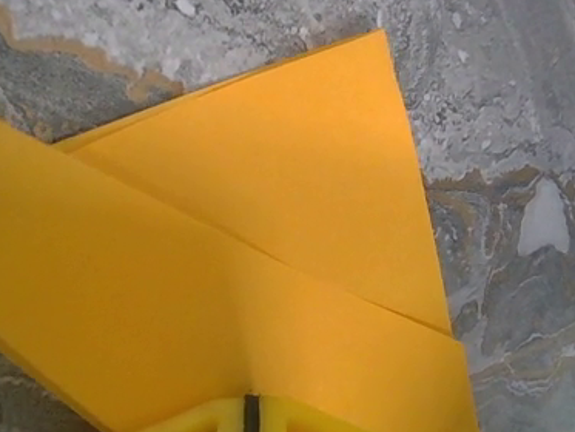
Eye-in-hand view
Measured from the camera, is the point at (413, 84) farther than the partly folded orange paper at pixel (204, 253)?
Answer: Yep
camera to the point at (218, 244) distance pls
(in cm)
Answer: 8.6
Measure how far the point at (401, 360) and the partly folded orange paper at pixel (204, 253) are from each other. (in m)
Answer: 0.050
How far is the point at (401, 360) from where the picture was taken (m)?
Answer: 0.115
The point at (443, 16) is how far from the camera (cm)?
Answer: 11.5
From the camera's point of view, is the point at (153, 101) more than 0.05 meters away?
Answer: Yep
